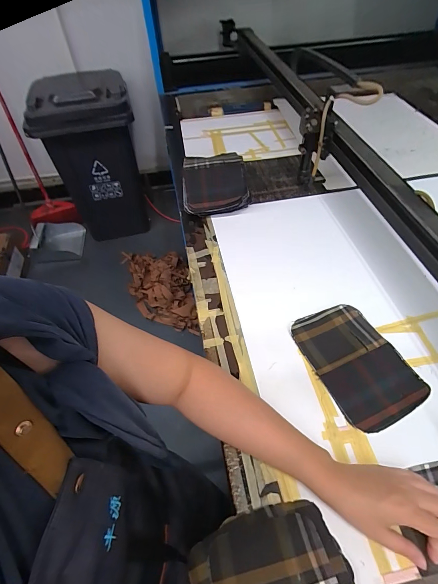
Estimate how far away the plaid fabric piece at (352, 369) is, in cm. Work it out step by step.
Edges: (305, 316), (399, 421)
Physical size ≈ 22.8 cm
Size in the image = √((399 − 305)² + (421 − 316)²) = 141 px
Focal length ≈ 320 px
Depth = focal length × physical size / size in the image = 320 × 22.8 / 141 = 51.7 cm
